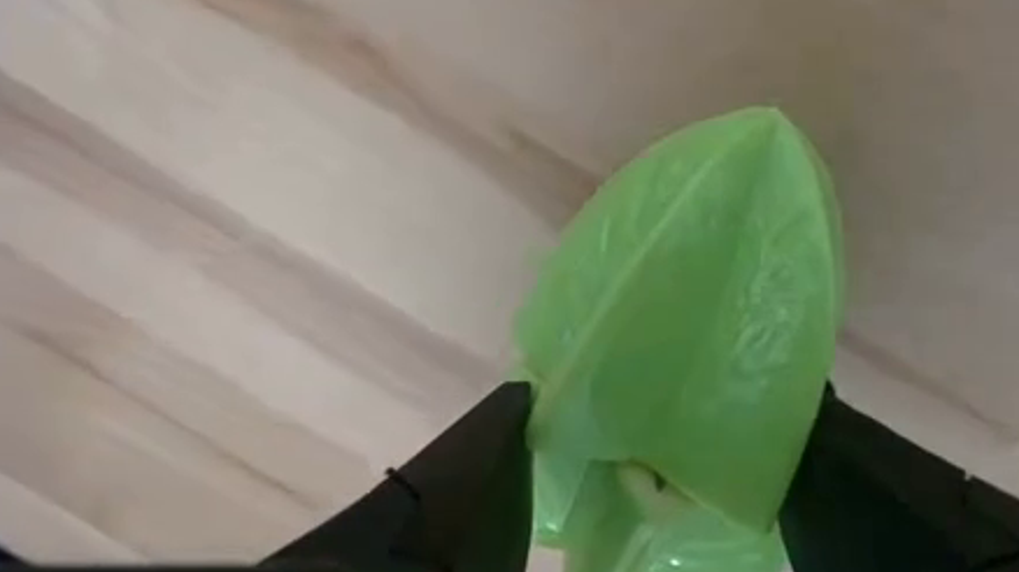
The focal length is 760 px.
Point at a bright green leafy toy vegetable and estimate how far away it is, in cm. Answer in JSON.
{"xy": [685, 301], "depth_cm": 8.8}
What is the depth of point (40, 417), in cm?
17.8
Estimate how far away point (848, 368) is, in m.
0.125
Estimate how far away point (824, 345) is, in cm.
8.5
